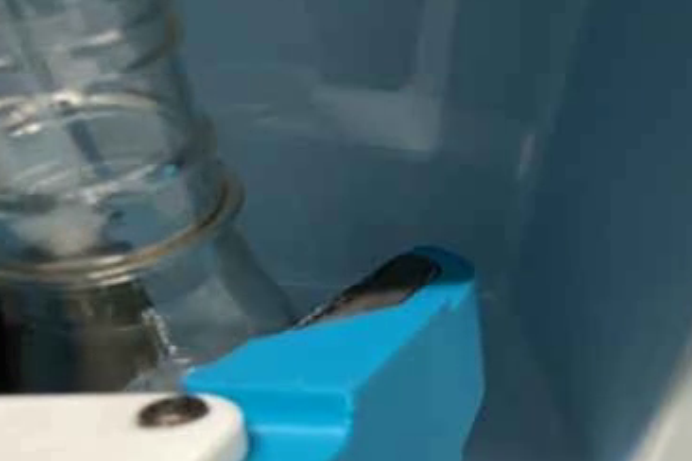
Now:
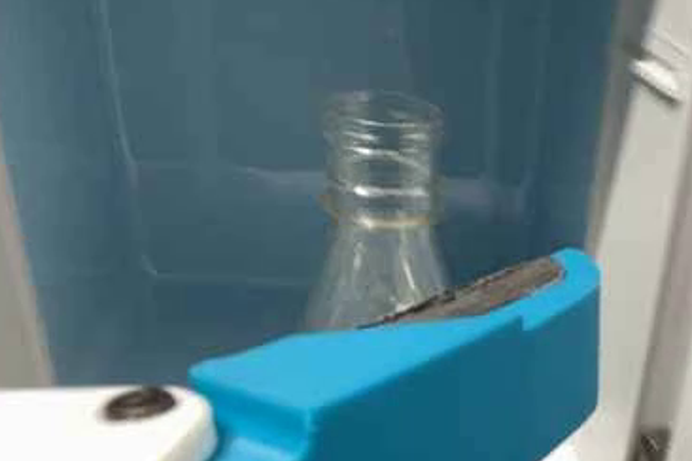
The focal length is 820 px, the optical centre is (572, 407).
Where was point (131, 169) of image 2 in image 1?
out of view
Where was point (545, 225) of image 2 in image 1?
[571, 231]
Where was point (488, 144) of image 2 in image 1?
[489, 91]
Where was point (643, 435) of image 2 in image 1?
out of view
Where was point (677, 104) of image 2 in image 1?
out of view
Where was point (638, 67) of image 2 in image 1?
out of view
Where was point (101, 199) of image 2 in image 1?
out of view
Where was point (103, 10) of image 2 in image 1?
out of view
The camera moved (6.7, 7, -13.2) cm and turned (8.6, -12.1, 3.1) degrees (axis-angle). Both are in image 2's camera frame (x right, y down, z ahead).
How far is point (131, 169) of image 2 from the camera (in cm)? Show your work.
Same point in image 1: out of view, so can't triangulate
Depth by eye ≈ 37.1 cm
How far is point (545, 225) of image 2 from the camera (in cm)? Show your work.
Same point in image 1: (571, 231)
Lens distortion: small
With the camera's turn undone = (571, 231) rotated by (-8.6, 12.1, -3.1) degrees = (739, 350)
Shift in x = 739 - 545 = 194 px
Pixels from centre = 739 - 572 = 167 px
Depth = (focal length · move right - pixels from centre · move ahead) / shift = (820 · 6.7 - 167 · (-13.2)) / 194 = (5494 - (-2204.4)) / 194 = 7698.4 / 194 = 39.7 cm
